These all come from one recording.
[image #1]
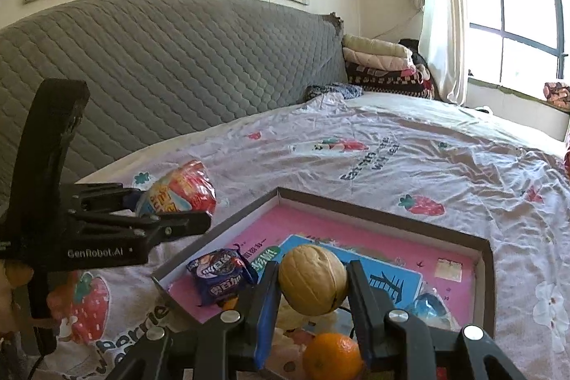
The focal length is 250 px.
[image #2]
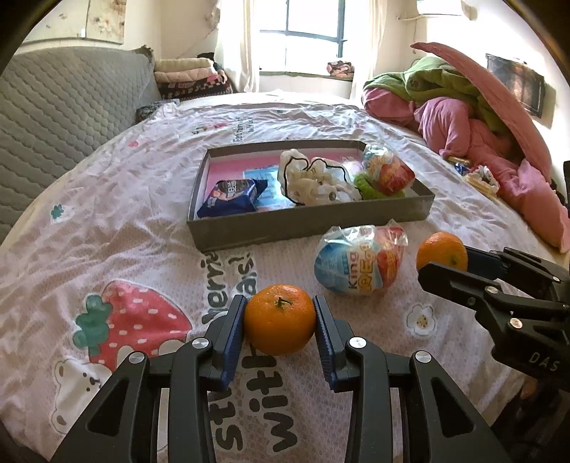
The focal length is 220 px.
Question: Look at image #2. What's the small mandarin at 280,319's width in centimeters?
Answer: 3.5

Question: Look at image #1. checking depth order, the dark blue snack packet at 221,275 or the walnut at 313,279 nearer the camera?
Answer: walnut

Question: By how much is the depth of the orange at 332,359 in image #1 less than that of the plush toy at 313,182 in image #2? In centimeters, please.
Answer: 7.9

